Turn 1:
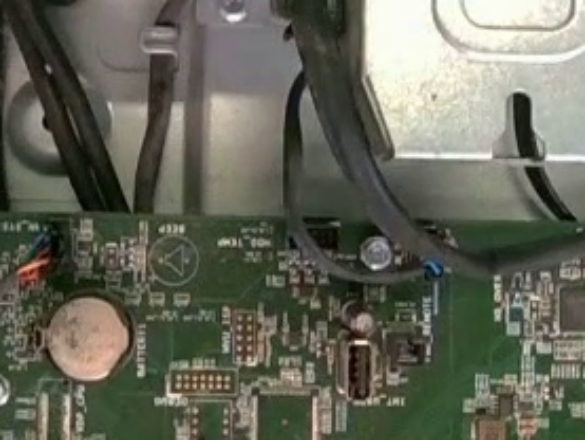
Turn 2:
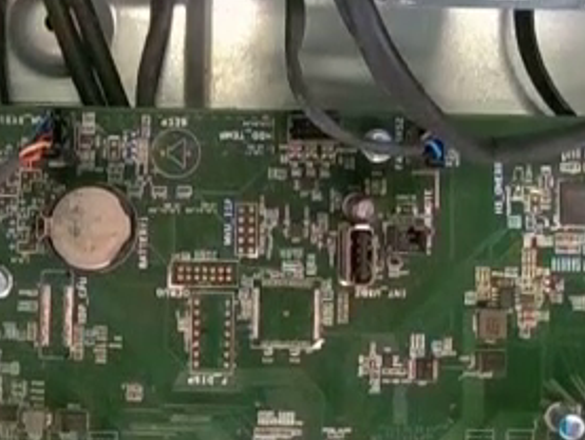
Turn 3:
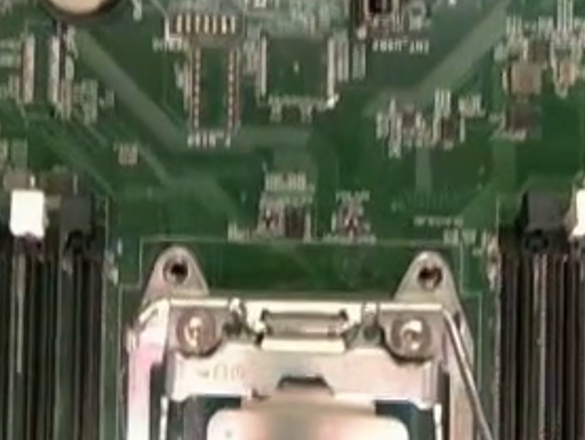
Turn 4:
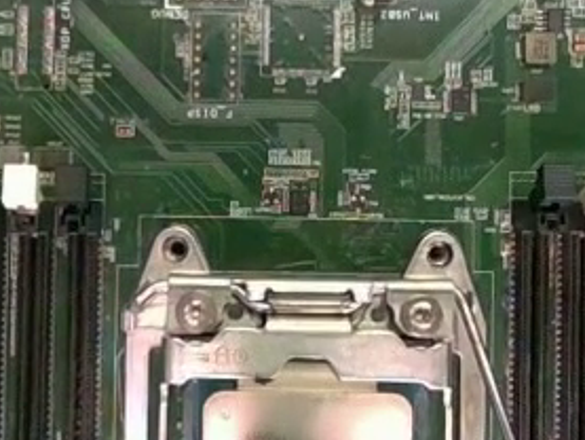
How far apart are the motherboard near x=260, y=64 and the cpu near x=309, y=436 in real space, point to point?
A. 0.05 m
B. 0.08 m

B

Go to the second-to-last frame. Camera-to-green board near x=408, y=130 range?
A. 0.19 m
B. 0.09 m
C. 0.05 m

A

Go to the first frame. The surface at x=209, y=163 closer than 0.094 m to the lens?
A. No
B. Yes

A

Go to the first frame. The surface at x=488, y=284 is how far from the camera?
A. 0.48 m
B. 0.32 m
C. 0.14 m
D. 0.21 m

D

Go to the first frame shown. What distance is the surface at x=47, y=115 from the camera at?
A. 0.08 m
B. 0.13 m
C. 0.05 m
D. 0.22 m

D

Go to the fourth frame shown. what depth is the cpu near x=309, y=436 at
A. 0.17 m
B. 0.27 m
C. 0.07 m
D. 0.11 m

A

